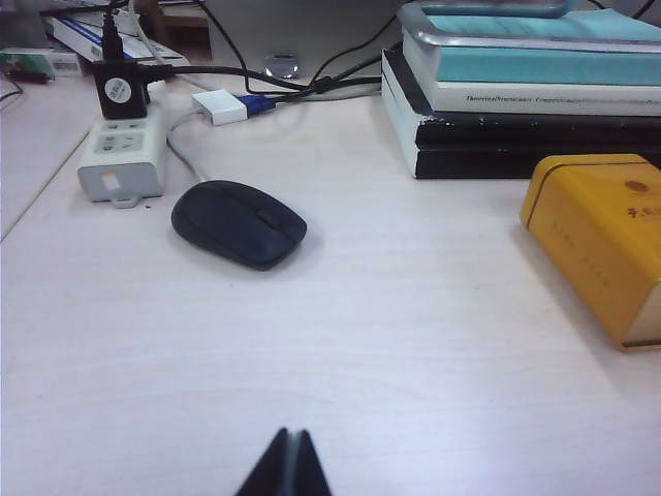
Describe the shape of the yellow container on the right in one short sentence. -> It is a rectangular box with slightly rounded edges.
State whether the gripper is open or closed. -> It looks closed.
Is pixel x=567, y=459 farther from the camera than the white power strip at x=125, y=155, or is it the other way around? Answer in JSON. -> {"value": "white power strip at x=125, y=155"}
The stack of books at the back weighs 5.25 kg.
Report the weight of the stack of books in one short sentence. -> The stack of books weighs 5.25 kg.
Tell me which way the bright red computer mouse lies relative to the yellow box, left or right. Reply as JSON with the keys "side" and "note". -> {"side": "left", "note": "The computer mouse is black, not bright red."}
